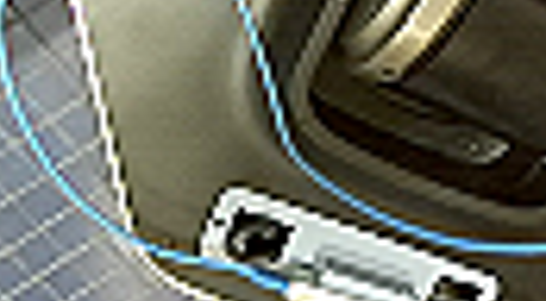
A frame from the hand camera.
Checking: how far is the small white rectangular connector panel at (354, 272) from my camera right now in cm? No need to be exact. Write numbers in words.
thirty-seven centimetres
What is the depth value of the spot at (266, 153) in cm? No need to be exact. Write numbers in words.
thirty-five centimetres
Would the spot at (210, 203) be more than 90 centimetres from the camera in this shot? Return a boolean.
false
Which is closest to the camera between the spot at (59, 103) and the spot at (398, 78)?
the spot at (398, 78)
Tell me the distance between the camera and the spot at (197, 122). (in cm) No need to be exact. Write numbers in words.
thirty-four centimetres
